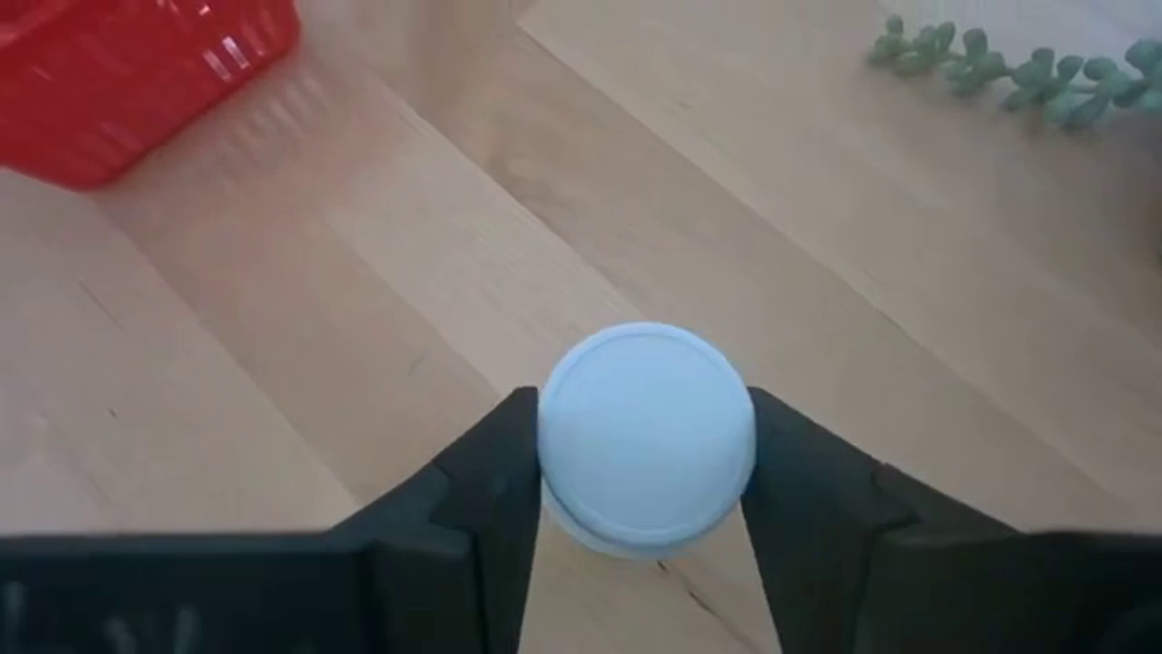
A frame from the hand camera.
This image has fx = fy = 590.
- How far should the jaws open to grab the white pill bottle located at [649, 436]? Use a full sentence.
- Width-wise, the white pill bottle located at [649, 436] comes in at 3.3 cm.
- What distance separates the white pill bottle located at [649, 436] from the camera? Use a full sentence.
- The camera is separated from the white pill bottle located at [649, 436] by 8.7 cm.
